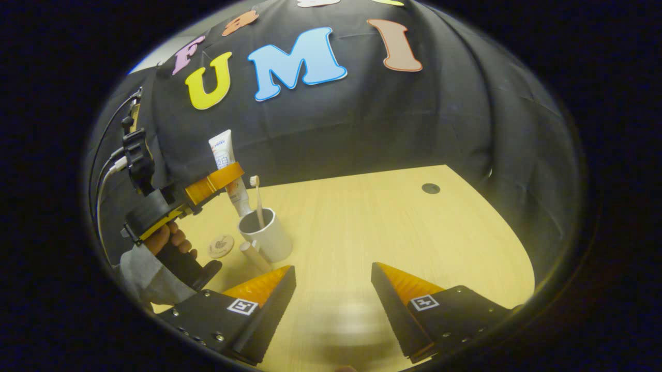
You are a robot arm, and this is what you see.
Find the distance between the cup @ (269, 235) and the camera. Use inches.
Its depth is about 10.1 in.
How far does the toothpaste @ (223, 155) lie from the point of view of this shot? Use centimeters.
Close to 23.2 cm.
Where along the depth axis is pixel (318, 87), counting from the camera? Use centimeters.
44.8 cm, roughly.
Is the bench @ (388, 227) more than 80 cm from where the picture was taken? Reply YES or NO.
NO
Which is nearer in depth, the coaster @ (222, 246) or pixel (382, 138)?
The coaster @ (222, 246) is in front.
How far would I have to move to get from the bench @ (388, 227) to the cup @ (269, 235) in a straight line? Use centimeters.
It comes to 23.3 cm.
